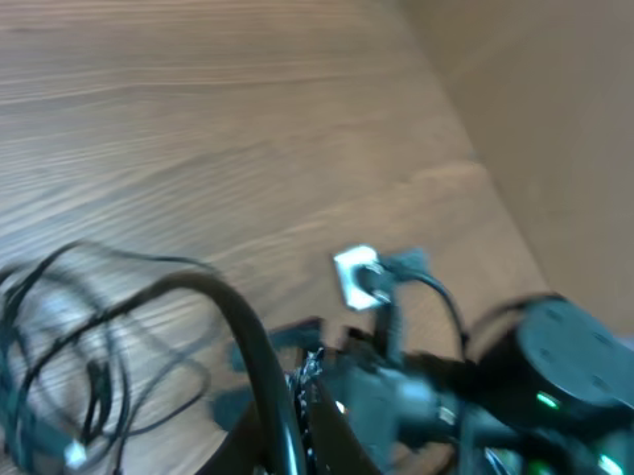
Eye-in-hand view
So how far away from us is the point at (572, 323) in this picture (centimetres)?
24.1 centimetres

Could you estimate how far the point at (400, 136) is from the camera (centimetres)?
76.3 centimetres

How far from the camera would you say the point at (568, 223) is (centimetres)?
83.1 centimetres

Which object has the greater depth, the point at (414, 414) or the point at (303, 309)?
the point at (303, 309)

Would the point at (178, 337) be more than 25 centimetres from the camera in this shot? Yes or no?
yes

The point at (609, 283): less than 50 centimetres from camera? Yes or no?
no

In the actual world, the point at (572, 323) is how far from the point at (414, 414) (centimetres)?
10.5 centimetres

